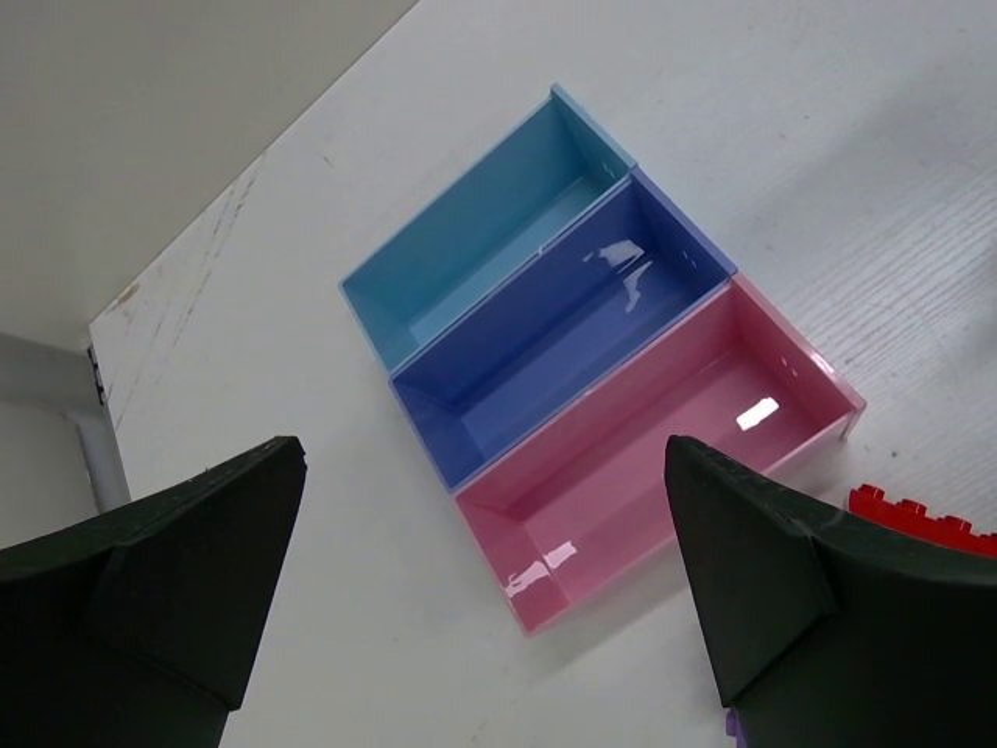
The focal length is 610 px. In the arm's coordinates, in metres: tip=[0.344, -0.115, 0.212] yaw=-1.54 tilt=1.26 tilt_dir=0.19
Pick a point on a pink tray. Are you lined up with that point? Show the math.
Pink tray: at (569, 510)
Spot straight below the gripper: (652, 523)
Gap right in the image: about -0.045 m
Gap up in the image: about 0.009 m
Image right, in the arm's axes = (cos(yaw), sin(yaw)) = (cos(-1.54), sin(-1.54)) = (0.031, -1.000)
Image up, in the arm's axes = (-sin(yaw), cos(yaw)) = (1.000, 0.031)
Move = gap right * image right + gap up * image up = -0.045 * (0.031, -1.000) + 0.009 * (1.000, 0.031) = (0.008, 0.045) m
Goal = tip + move = (0.344, -0.115) + (0.008, 0.045) = (0.352, -0.070) m
Distance to move = sqrt(0.008^2 + 0.045^2) = 0.046 m
Lined up (within 0.02 m)? 0.046 >= 0.02, so no
